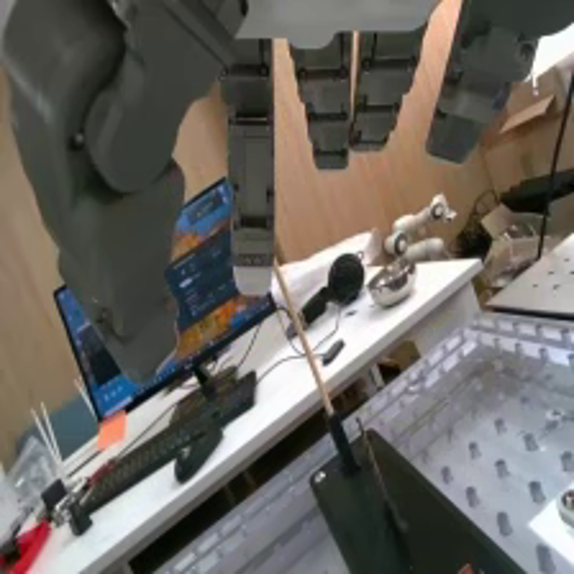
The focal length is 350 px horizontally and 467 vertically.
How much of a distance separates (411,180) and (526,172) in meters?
0.869

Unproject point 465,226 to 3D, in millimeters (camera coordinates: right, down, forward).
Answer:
(1452, -370, 2912)

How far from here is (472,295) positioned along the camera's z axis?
28.28 inches

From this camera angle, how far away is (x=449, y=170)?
292.2 cm

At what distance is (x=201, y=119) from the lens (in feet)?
8.685

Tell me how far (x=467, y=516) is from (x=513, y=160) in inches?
125.36

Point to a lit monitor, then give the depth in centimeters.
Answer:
[203, 285], 97.3 centimeters

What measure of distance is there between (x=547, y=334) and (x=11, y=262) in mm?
3051

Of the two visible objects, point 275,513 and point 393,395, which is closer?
point 275,513

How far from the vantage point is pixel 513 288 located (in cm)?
40.3

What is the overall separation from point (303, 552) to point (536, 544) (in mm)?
146

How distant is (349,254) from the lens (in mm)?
1012

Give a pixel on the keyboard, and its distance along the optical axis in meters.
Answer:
[142,459], 0.809 meters

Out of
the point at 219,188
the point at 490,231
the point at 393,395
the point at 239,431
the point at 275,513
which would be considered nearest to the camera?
the point at 275,513

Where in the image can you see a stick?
(303, 342)

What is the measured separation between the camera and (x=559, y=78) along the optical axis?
2.375 metres

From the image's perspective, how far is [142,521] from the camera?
593mm

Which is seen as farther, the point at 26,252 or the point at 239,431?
the point at 26,252

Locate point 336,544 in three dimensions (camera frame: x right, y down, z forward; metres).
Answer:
(0.031, 0.129, 0.231)

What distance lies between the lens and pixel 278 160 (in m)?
2.534
